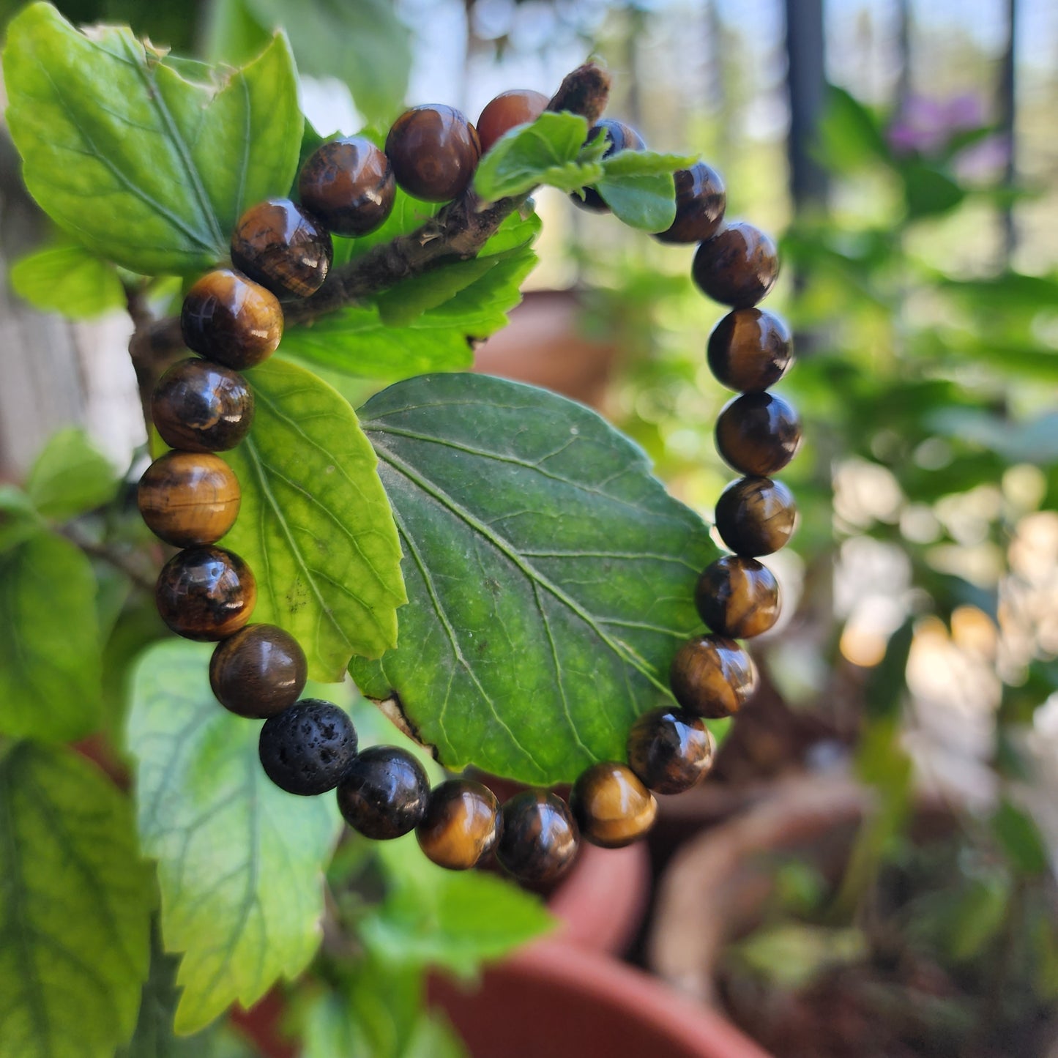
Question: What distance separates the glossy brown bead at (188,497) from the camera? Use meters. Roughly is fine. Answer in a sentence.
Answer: The glossy brown bead at (188,497) sits 0.11 meters from the camera.

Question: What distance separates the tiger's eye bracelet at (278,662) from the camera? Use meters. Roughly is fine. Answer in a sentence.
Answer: The tiger's eye bracelet at (278,662) sits 0.11 meters from the camera.

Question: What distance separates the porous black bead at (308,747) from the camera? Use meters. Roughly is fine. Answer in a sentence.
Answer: The porous black bead at (308,747) sits 0.11 meters from the camera.

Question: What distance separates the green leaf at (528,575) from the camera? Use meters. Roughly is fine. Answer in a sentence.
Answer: The green leaf at (528,575) sits 0.12 meters from the camera.

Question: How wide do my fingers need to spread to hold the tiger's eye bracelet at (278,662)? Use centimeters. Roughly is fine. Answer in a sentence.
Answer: The tiger's eye bracelet at (278,662) measures 6 centimeters across.

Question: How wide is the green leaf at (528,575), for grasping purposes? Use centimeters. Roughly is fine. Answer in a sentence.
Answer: From the image, the width of the green leaf at (528,575) is estimated at 3 centimeters.

